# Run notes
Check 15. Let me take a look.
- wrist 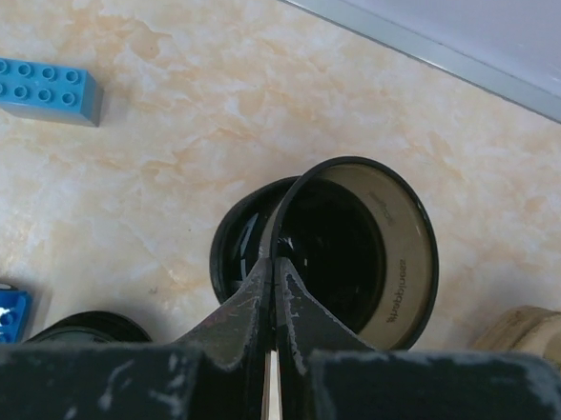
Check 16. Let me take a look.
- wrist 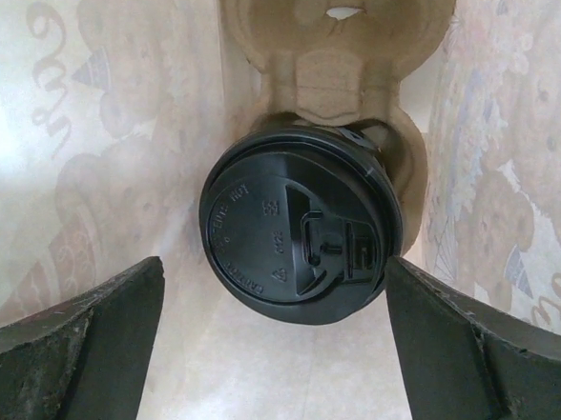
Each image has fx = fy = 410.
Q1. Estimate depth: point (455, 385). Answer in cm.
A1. The depth is 9.0 centimetres.

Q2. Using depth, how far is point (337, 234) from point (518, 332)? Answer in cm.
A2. I get 10.2 centimetres.

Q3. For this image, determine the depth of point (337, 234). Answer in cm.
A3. I'd say 17.9 centimetres.

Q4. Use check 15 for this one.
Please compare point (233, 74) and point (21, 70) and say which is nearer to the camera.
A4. Should be point (21, 70).

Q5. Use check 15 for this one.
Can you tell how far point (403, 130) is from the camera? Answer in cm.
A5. 35.3 centimetres, roughly.

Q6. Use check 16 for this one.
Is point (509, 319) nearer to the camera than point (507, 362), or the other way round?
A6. I'd say point (507, 362).

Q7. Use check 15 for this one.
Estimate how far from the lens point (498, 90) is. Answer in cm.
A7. 36.8 centimetres or so.

